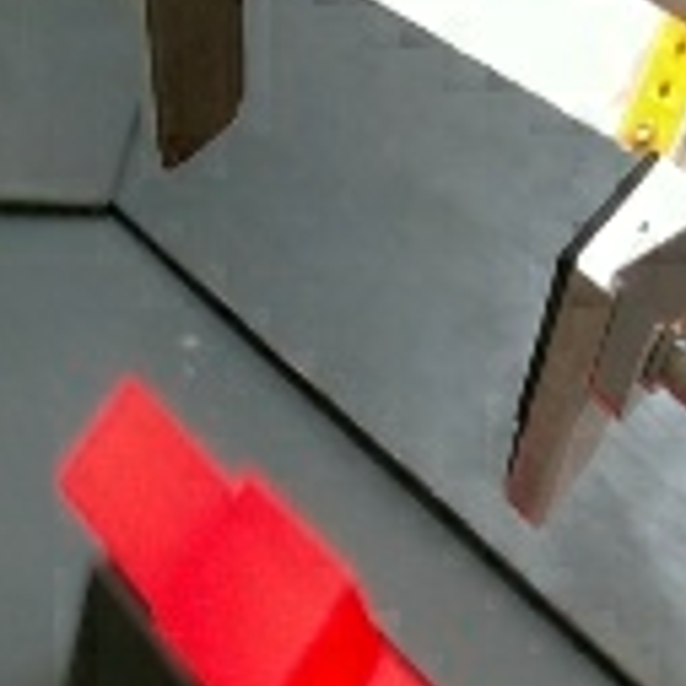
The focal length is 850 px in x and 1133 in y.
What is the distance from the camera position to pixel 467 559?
399mm

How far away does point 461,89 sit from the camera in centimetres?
52.0

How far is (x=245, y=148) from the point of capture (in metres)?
0.537

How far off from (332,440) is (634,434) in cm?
14.7

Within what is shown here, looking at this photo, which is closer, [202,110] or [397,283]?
[202,110]

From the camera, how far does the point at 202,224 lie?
0.522 m

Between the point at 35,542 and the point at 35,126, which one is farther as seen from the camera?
the point at 35,126

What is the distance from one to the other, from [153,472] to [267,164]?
1.078 feet

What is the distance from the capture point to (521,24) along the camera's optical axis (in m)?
0.873

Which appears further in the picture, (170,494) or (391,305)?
(391,305)

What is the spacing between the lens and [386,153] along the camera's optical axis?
510 mm

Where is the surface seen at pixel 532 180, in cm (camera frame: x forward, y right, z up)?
(48.4, 10.4, 6.6)

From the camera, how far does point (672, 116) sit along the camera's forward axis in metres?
0.523

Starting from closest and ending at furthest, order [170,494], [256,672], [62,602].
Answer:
[256,672] < [170,494] < [62,602]

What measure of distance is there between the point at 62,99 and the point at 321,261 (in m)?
0.178

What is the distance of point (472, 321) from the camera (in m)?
0.454

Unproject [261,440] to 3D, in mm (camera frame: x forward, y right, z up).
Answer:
(405, -39, -36)

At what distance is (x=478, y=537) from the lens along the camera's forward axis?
1.330ft

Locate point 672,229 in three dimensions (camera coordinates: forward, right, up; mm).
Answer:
(99, 37, 9)

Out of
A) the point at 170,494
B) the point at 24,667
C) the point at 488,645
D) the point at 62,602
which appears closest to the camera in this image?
the point at 170,494

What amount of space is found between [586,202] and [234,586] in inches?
13.97

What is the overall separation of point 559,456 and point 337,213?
38.9 cm

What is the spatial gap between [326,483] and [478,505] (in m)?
0.074
